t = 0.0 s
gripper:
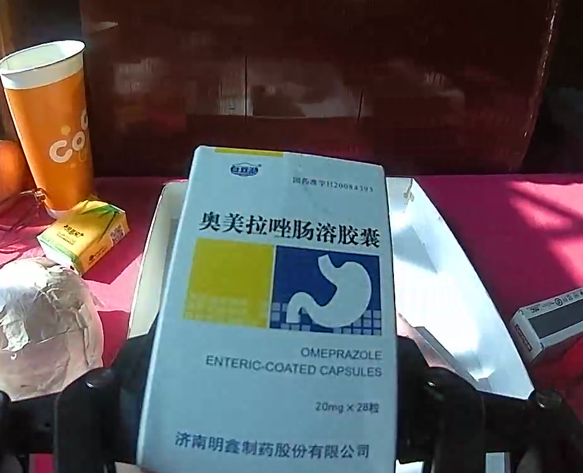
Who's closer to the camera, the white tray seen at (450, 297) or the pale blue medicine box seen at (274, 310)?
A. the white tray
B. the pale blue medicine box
B. the pale blue medicine box
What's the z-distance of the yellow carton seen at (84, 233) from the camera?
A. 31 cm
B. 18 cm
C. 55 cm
A. 31 cm
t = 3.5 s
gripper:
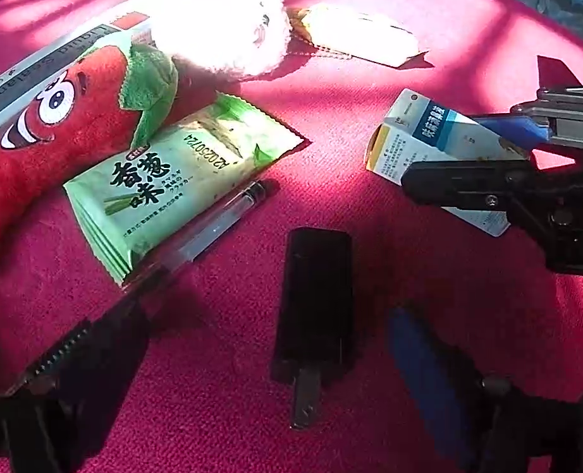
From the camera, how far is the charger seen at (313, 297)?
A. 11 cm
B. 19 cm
A. 11 cm
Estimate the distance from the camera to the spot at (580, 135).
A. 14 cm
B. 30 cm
A. 14 cm
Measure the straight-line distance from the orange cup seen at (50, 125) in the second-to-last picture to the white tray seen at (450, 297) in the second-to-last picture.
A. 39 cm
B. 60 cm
A. 39 cm
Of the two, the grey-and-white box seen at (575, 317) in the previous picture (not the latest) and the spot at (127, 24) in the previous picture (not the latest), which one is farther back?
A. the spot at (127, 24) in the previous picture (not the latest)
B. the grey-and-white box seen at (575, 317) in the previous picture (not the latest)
A. the spot at (127, 24) in the previous picture (not the latest)
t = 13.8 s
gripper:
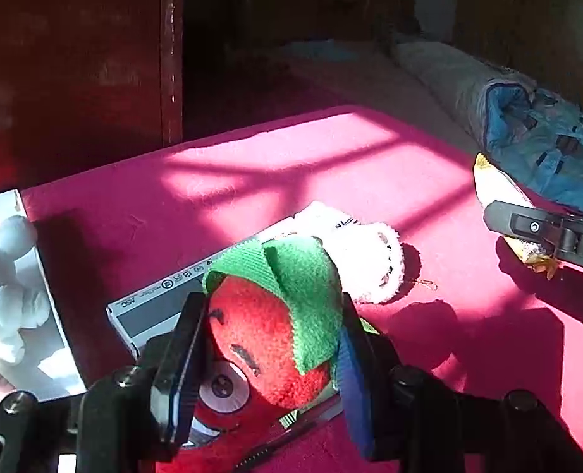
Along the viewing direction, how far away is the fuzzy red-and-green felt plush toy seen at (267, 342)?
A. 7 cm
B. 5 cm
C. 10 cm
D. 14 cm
C. 10 cm
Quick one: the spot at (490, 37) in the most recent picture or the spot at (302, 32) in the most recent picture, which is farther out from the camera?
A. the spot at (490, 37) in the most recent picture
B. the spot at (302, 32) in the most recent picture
A. the spot at (490, 37) in the most recent picture
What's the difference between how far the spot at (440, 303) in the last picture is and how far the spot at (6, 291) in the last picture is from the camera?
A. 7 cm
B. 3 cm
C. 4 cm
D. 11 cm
D. 11 cm
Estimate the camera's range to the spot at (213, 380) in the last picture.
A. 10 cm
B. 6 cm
A. 10 cm
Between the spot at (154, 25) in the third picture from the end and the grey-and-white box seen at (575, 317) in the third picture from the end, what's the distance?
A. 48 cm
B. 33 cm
A. 48 cm
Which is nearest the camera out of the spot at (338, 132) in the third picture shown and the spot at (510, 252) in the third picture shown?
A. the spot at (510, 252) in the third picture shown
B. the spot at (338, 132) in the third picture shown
A. the spot at (510, 252) in the third picture shown
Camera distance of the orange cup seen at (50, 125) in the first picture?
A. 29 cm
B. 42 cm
A. 29 cm
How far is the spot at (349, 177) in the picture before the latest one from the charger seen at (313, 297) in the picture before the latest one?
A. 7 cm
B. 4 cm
A. 7 cm
